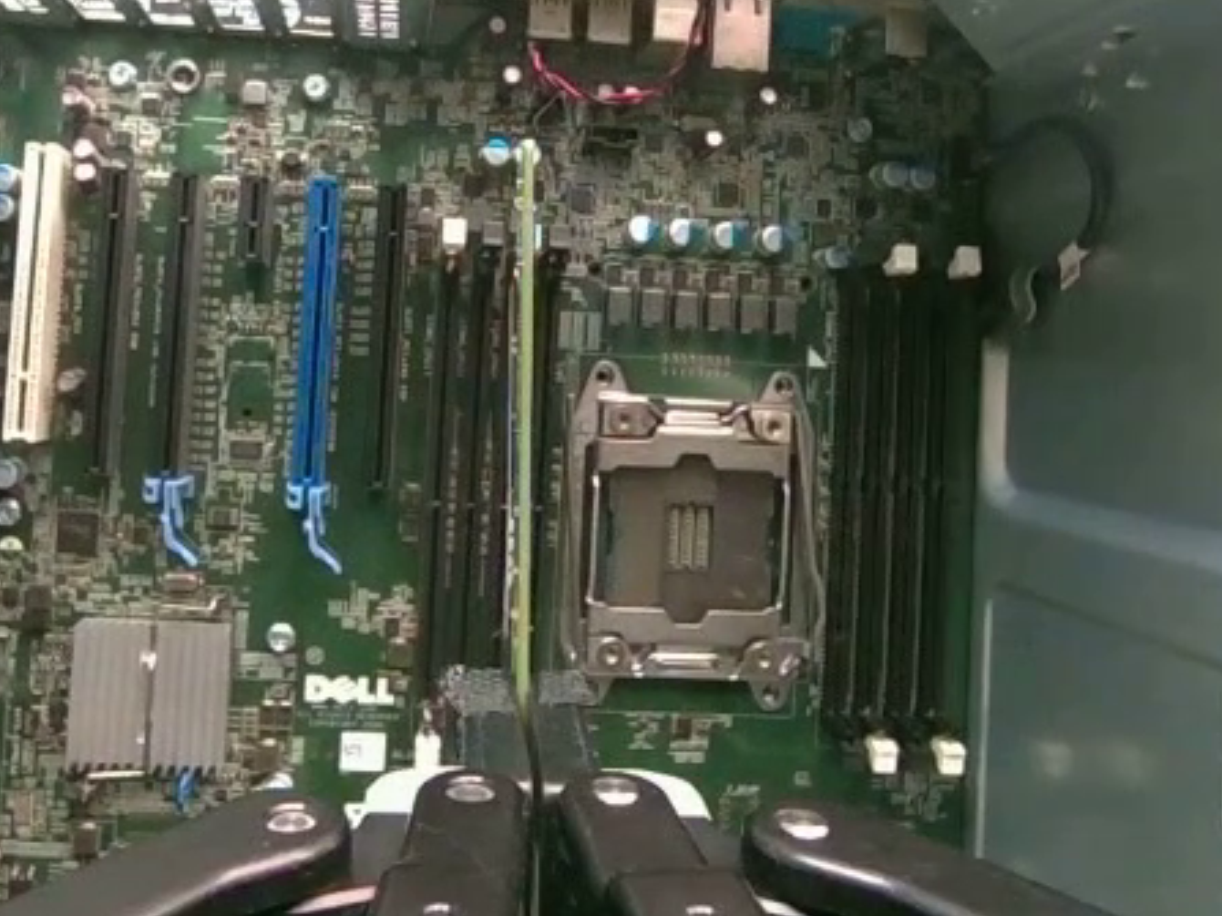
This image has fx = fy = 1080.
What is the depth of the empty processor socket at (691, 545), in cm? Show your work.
Actual size ≈ 8.3 cm
Edge pixels: (682, 675), (703, 400)
Size in the image = √((703 - 682)² + (675 - 400)²) = 276 px
Distance from the camera = focal length × actual size / size in the image = 1080 × 8.3 / 276 = 32.5 cm
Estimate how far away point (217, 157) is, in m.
0.326
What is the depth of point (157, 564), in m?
0.318
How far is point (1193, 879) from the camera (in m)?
0.240
